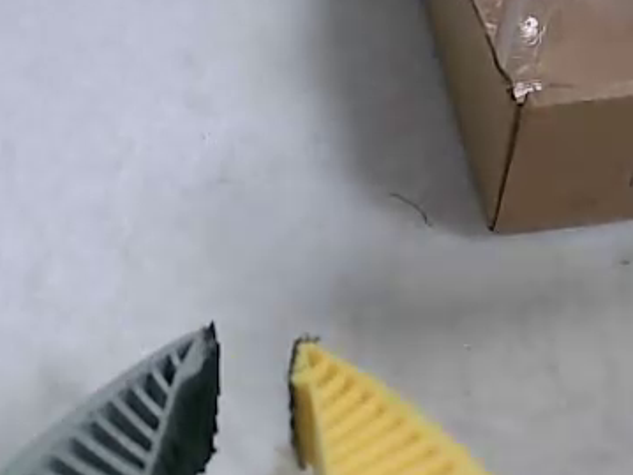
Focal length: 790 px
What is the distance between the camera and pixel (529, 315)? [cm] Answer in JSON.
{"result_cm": 19.4}
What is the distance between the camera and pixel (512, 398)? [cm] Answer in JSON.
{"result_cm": 18.4}
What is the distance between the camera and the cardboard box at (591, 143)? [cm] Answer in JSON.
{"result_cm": 17.9}
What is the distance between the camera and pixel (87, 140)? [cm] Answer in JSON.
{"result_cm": 23.0}
